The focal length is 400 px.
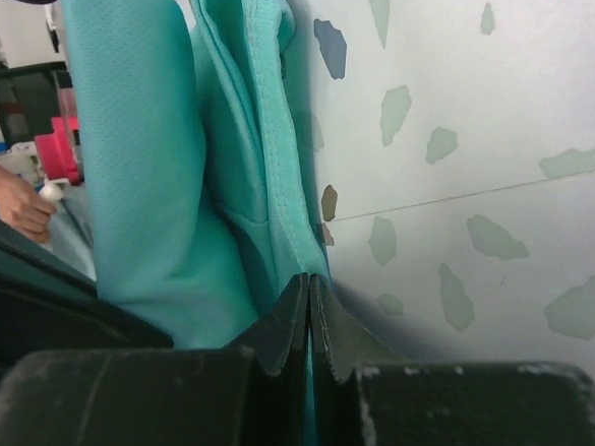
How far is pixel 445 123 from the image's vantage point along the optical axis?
0.282ft

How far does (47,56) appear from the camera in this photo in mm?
2016

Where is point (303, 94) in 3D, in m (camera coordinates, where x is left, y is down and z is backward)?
(-0.002, -0.041, -0.131)

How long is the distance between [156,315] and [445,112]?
0.334ft

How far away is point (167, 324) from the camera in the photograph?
5.06 inches

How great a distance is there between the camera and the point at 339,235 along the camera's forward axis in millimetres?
133

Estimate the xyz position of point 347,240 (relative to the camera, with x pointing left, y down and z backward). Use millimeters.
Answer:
(-16, 6, -129)

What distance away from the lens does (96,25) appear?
106 millimetres

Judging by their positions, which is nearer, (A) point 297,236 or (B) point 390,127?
(B) point 390,127

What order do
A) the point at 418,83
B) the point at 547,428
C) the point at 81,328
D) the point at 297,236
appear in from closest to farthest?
the point at 547,428 < the point at 418,83 < the point at 81,328 < the point at 297,236

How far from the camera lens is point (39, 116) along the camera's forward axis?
79.22 inches

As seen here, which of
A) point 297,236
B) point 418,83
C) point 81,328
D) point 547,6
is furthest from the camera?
point 297,236

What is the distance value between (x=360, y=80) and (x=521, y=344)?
7.5 cm

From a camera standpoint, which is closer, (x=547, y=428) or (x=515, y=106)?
(x=547, y=428)

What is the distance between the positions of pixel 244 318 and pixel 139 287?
0.128 ft

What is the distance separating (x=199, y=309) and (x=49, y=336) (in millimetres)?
43

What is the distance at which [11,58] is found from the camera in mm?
1981

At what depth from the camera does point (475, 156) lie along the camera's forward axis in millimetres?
82

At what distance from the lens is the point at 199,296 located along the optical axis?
13.2cm

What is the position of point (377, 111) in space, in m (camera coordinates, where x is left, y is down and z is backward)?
(-0.021, -0.029, -0.103)

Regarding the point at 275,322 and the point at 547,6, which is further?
the point at 275,322

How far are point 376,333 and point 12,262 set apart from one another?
10.6cm

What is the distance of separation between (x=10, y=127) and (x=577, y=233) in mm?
2506
